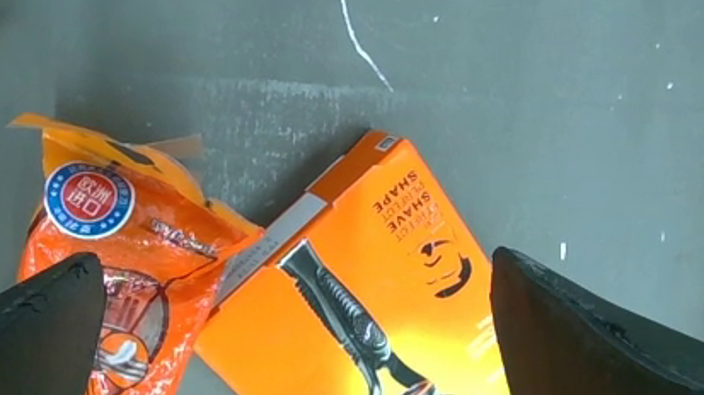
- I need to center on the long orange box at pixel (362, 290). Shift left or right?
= right
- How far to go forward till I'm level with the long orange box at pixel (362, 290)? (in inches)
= 1.5
